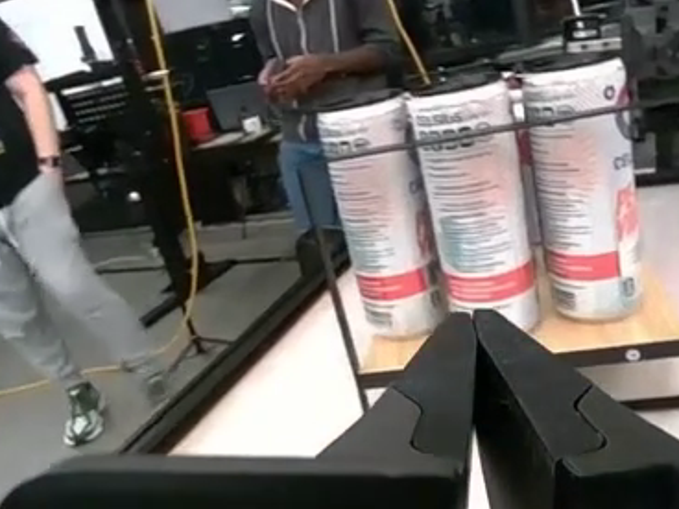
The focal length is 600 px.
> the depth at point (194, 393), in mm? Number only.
466
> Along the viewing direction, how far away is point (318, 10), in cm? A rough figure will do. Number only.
185
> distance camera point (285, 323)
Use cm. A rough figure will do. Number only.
57
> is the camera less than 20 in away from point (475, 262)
yes
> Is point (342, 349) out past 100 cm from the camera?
no
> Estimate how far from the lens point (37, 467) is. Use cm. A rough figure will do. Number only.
217
